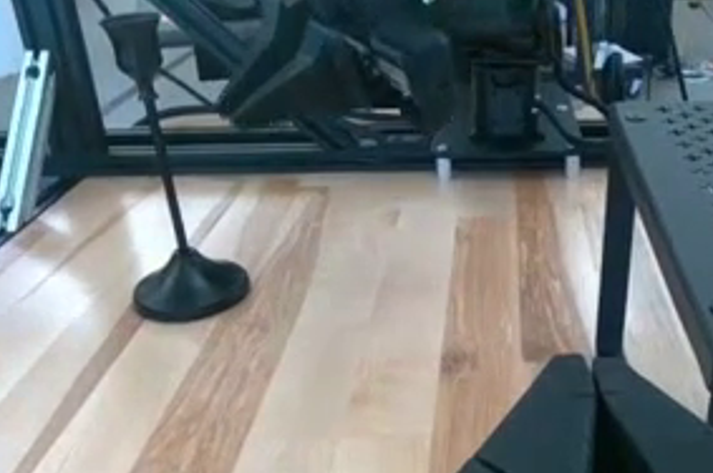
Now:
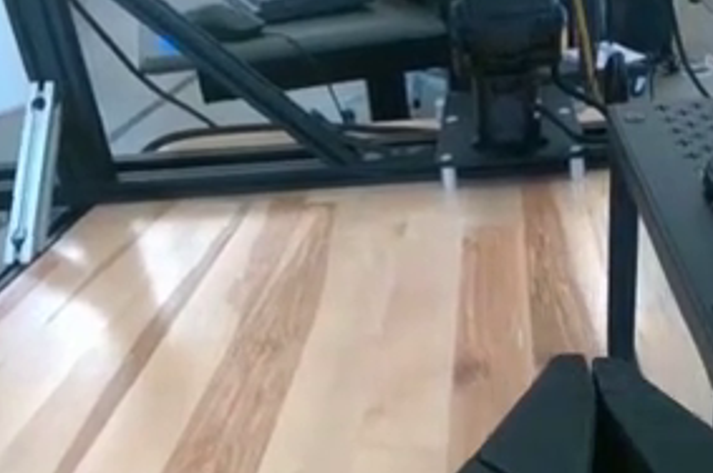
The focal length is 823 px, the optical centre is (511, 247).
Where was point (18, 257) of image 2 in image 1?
[5, 226]
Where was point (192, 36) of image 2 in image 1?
[192, 12]
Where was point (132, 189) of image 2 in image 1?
[123, 164]
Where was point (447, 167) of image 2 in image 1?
[442, 157]
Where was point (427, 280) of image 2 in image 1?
[417, 269]
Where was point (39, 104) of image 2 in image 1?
[33, 72]
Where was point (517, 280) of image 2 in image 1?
[508, 274]
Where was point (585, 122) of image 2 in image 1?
[583, 119]
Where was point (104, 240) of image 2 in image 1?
[93, 212]
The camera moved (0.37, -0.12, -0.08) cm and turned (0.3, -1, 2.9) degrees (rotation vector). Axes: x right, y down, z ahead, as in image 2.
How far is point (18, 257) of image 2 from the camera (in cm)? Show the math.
Match in image 1: (5, 226)
Lens distortion: small
Without the rotation = (5, 226) rotated by (-0.3, 1, -2.9) degrees = (24, 256)
Disparity in x = 24 − 18 = 6 px, too small to triangulate
Depth ≈ 58.1 cm
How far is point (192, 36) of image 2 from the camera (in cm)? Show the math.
Match in image 1: (192, 12)
Lens distortion: small
Without the rotation = (192, 12) rotated by (-0.3, 1, -2.9) degrees = (198, 34)
Disparity in x = 198 − 192 = 6 px, too small to triangulate
Depth ≈ 63.0 cm
